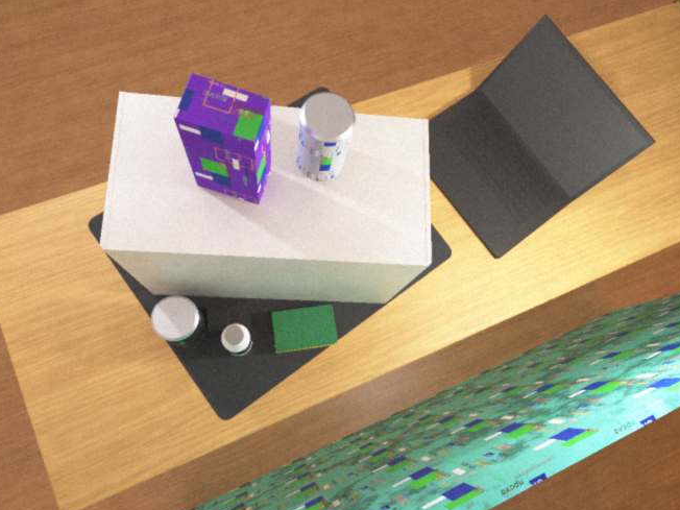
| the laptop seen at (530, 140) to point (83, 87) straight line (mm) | 1573 |
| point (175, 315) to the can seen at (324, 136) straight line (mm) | 408 |
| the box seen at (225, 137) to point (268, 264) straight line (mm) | 227 |
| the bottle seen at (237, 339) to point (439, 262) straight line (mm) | 437 |
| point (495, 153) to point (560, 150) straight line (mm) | 128 |
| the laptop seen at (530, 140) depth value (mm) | 1106 |
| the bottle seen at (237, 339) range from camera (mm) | 827 |
